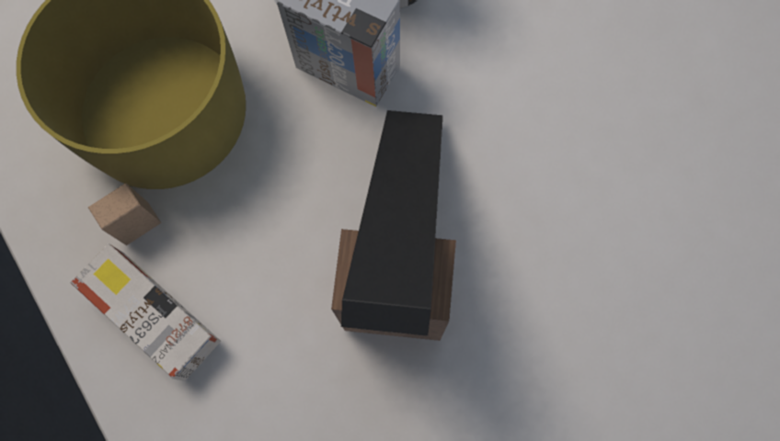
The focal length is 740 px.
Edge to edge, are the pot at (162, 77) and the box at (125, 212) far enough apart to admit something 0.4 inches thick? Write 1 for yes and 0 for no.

0

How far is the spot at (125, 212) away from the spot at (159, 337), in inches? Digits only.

3.7

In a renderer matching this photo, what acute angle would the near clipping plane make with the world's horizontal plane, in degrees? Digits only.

15

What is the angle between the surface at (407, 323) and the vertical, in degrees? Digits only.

44

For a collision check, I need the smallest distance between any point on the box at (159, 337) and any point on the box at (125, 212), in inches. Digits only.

0.2

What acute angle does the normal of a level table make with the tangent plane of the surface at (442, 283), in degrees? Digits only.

90

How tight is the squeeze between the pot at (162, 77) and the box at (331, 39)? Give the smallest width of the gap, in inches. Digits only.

1.6

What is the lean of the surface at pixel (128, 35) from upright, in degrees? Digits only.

5

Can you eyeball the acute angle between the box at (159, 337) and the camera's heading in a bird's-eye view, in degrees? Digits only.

46

